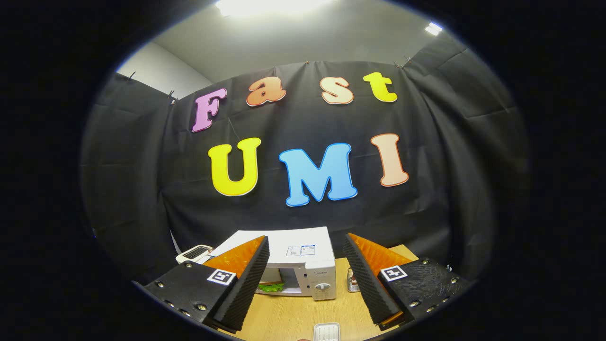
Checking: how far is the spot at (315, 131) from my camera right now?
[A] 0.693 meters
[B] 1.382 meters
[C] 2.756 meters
[A]
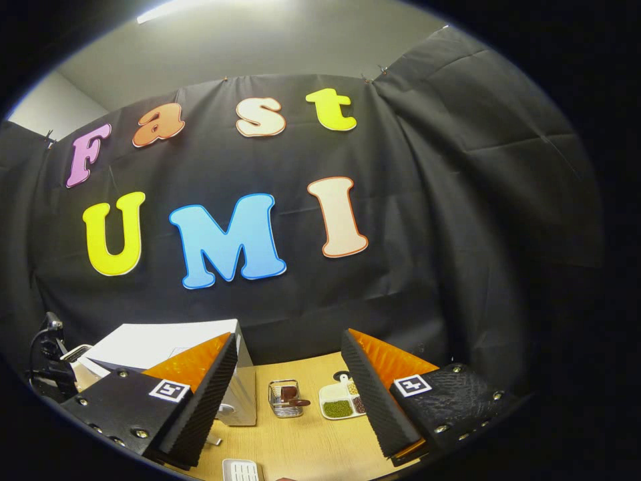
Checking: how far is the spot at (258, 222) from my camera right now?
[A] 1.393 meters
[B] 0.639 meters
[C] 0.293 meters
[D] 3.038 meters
[B]
